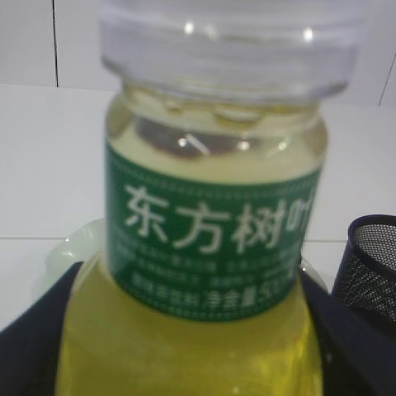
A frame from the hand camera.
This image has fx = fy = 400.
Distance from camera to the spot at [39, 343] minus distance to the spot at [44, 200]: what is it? Roughly -41.8 centimetres.
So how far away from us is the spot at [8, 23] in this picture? Roughly 82.4 centimetres.
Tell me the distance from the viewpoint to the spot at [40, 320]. Roughly 8.5 centimetres.
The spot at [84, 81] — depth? Roughly 91.2 centimetres.
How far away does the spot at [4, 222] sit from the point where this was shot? Roughly 44.7 centimetres.
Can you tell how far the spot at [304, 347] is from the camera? Roughly 8.9 centimetres.
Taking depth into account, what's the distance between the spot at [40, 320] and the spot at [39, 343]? Roughly 0.9 centimetres.
